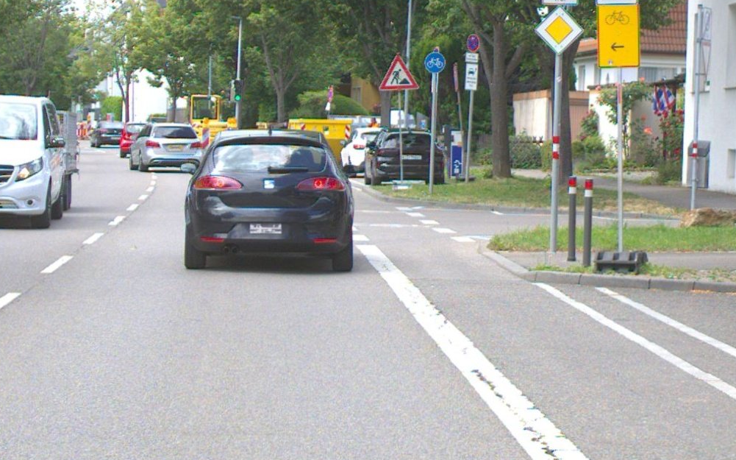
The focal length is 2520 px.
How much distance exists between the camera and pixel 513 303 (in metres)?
21.3

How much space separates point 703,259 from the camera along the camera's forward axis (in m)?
28.0

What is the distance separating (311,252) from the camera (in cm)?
2475

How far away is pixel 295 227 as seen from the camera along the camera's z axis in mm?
24719

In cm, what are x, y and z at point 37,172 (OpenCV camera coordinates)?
(-460, -79, 3506)

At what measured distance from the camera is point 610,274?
2448cm

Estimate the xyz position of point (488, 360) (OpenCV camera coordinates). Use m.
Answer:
(0.78, 0.84, 16.36)

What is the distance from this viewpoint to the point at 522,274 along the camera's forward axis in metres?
26.0

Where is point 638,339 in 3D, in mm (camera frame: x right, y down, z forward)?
(1951, 781, 18227)

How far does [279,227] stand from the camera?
81.1 ft

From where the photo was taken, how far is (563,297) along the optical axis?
22.3 metres

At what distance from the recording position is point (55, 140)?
3587 cm

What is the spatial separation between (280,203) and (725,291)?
14.6 feet
